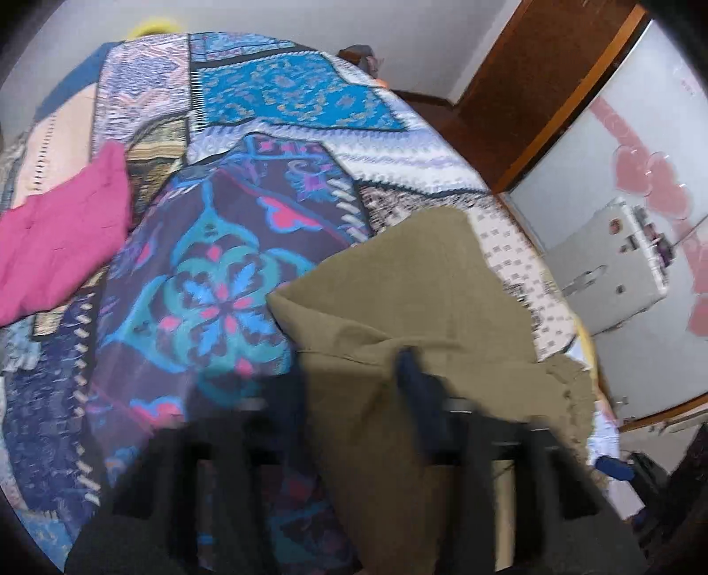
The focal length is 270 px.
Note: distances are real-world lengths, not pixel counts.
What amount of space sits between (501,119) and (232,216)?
2138mm

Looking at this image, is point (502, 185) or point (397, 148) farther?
point (502, 185)

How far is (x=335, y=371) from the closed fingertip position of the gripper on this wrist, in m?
0.030

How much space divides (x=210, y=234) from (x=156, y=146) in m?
0.179

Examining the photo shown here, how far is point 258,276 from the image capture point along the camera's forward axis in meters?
0.134

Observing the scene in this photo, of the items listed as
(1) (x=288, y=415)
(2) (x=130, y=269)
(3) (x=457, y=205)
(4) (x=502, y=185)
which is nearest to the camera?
(1) (x=288, y=415)

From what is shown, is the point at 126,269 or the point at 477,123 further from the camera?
the point at 477,123

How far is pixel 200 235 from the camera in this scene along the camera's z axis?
0.130 metres

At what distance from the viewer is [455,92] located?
1.733m

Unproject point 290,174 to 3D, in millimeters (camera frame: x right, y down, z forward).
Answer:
(-44, -75, 172)

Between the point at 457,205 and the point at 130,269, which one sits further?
the point at 457,205

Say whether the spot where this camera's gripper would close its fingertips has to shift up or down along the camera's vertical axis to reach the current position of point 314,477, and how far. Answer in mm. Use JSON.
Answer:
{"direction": "down", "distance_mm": 52}

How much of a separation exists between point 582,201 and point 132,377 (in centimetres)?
142.9

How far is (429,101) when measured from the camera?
5.740 feet

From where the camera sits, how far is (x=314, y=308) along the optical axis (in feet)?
0.399

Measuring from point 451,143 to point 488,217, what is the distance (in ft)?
5.117

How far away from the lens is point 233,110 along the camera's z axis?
21.2cm

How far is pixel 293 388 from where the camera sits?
83 mm

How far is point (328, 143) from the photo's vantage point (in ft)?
0.758

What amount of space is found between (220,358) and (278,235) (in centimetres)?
7.4

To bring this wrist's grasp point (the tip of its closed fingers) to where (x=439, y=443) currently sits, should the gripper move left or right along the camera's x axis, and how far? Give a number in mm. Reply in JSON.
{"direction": "right", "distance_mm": 23}

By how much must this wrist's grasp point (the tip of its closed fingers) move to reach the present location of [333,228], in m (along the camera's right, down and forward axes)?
(-0.013, -0.070, 0.036)

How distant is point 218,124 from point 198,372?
0.214 m

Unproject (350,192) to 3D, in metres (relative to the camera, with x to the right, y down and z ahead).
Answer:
(-0.004, -0.066, 0.187)

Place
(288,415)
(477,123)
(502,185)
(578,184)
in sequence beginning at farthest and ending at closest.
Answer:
(477,123) → (502,185) → (578,184) → (288,415)

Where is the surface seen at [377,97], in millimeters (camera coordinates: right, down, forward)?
(33, -275, 328)

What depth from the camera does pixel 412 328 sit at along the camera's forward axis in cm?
13.0
